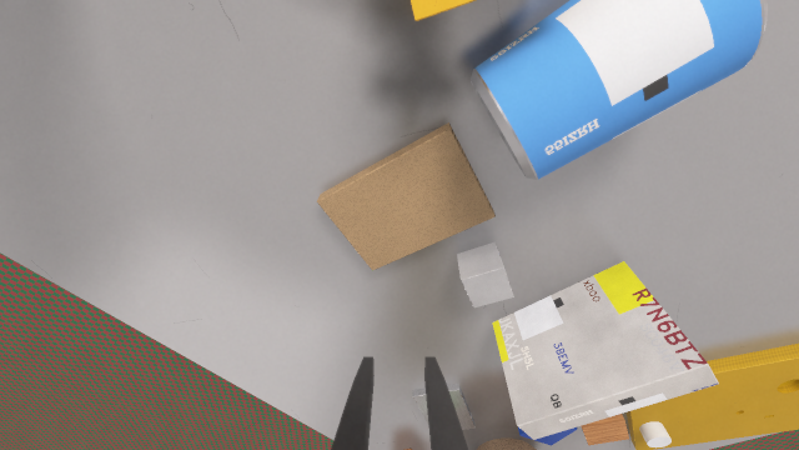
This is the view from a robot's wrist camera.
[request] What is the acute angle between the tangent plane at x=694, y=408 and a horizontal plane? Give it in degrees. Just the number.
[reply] 0
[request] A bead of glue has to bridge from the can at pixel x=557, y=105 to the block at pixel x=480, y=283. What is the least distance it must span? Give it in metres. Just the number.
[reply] 0.080
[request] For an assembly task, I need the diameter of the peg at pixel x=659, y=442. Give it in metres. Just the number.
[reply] 0.026
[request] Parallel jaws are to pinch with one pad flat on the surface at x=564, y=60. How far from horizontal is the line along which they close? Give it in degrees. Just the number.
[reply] 52
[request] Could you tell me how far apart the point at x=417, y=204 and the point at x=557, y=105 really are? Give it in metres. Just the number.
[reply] 0.123
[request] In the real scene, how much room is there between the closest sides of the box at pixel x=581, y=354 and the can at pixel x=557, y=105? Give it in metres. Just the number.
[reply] 0.143
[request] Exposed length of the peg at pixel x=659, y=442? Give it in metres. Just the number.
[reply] 0.017
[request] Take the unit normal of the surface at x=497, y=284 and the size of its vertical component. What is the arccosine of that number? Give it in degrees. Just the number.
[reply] 0
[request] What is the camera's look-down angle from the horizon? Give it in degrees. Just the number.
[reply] 57
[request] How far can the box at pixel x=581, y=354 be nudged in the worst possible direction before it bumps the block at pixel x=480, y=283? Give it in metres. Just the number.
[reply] 0.052
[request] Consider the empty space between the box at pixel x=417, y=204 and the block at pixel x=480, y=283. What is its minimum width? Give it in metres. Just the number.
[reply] 0.028
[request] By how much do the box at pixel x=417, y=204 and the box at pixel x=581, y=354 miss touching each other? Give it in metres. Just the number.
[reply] 0.115
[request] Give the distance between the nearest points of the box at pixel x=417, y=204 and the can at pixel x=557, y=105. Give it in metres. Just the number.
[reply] 0.025
